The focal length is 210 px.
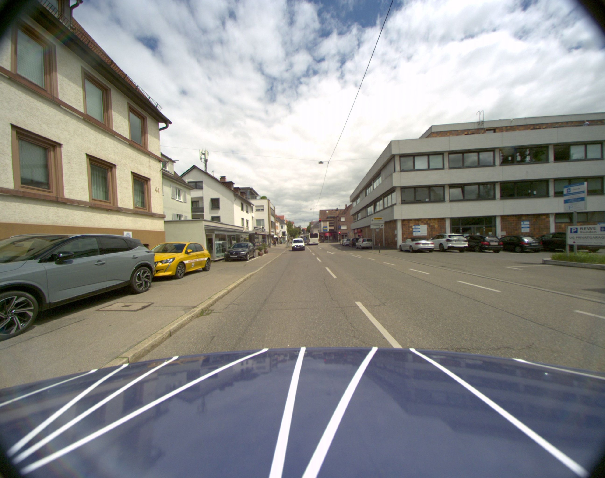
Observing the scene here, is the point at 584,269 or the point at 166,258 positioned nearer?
the point at 166,258

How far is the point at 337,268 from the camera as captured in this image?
454 inches

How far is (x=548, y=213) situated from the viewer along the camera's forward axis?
22769 millimetres

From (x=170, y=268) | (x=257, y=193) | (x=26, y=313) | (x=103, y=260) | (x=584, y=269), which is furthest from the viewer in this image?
(x=257, y=193)

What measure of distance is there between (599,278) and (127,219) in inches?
679

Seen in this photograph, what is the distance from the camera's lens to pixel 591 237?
8700 mm

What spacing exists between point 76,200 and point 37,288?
4664 millimetres

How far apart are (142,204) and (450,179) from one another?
27163 mm

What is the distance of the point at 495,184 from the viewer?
23192mm

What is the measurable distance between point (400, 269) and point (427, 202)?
1667 centimetres

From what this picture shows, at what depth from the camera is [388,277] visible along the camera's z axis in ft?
28.5

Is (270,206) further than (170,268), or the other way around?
(270,206)

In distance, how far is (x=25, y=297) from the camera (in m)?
3.37

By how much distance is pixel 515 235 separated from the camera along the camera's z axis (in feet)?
76.0

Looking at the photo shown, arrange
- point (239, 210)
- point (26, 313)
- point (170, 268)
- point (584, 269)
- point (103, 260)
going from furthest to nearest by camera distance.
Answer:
point (239, 210) → point (584, 269) → point (170, 268) → point (103, 260) → point (26, 313)

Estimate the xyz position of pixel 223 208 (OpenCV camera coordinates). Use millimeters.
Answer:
(-12009, -4978, 31780)

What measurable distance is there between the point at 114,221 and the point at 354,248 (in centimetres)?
2781

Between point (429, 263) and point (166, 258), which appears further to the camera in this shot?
point (429, 263)

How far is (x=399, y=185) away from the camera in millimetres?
23361

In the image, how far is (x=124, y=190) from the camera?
8489 mm

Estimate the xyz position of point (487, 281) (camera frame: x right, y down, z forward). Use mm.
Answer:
(6374, 1403, 7362)

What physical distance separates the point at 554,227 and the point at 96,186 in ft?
124

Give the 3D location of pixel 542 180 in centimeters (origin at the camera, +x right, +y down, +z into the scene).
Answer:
(2563, -656, 2280)
